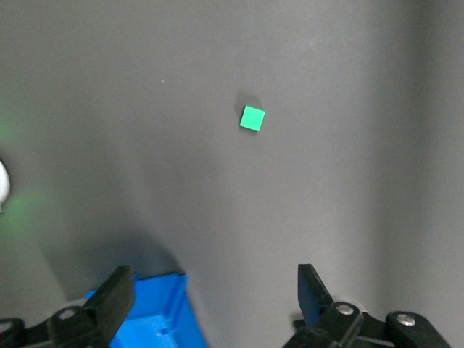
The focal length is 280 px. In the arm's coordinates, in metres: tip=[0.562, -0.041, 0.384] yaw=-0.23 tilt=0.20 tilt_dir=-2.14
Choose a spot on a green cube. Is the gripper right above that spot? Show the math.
Green cube: pixel (254, 116)
Where the gripper would land: (242, 153)
Error right in the image ≈ 0.021 m
Error up in the image ≈ 0.072 m
Image right, in the arm's axes = (cos(yaw), sin(yaw)) = (cos(-0.23), sin(-0.23)) = (0.974, -0.228)
Image up, in the arm's axes = (-sin(yaw), cos(yaw)) = (0.228, 0.974)
Move = error right × image right + error up × image up = 0.021 × (0.974, -0.228) + 0.072 × (0.228, 0.974) = (0.037, 0.065) m
Target = tip + move = (0.562, -0.041) + (0.037, 0.065) = (0.599, 0.024) m
Length of the move = √(0.037² + 0.065²) = 0.075 m
Lined up (within 0.02 m)? 0.075 ≥ 0.02, so no
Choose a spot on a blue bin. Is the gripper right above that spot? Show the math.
Blue bin: pixel (160, 320)
Where the gripper would land: (242, 153)
Error right in the image ≈ -0.139 m
Error up in the image ≈ -0.264 m
Image right, in the arm's axes = (cos(yaw), sin(yaw)) = (cos(-0.23), sin(-0.23)) = (0.974, -0.228)
Image up, in the arm's axes = (-sin(yaw), cos(yaw)) = (0.228, 0.974)
Move = error right × image right + error up × image up = -0.139 × (0.974, -0.228) + (-0.264) × (0.228, 0.974) = (-0.196, -0.225) m
Target = tip + move = (0.562, -0.041) + (-0.196, -0.225) = (0.366, -0.266) m
Length of the move = √((-0.196)² + (-0.225)²) = 0.298 m
Lined up (within 0.02 m)? 0.298 ≥ 0.02, so no
